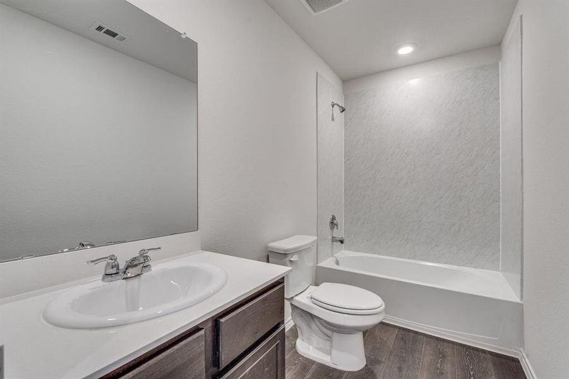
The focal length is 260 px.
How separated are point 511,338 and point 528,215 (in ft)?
3.06

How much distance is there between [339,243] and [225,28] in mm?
2464

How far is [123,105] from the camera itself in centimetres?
110

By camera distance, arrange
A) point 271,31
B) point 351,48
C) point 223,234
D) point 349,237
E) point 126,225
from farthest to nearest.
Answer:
point 349,237 → point 351,48 → point 271,31 → point 223,234 → point 126,225

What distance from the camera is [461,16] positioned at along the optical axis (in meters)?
2.08

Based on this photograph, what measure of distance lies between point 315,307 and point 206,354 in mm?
1145

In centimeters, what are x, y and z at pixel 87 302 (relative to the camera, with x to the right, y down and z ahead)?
(-62, 36, 82)

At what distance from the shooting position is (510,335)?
6.18 feet

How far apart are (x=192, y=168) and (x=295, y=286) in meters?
1.14

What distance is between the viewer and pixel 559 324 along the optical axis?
119 cm

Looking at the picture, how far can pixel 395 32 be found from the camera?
229 cm

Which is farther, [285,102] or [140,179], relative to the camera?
[285,102]

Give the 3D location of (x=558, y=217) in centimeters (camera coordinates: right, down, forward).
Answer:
(127, 13, 121)

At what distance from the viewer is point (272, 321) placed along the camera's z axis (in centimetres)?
103

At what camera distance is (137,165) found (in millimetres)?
1146

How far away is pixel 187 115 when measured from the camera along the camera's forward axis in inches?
52.7

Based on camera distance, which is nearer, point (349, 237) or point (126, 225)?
point (126, 225)

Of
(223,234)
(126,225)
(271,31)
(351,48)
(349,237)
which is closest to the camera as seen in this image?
(126,225)

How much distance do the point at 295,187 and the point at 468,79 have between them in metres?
2.11

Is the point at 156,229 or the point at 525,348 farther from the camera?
the point at 525,348

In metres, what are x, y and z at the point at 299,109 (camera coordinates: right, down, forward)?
(0.14, -0.72, 2.34)

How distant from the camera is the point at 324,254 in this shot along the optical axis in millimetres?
2797

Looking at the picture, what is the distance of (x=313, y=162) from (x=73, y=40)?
6.40 feet
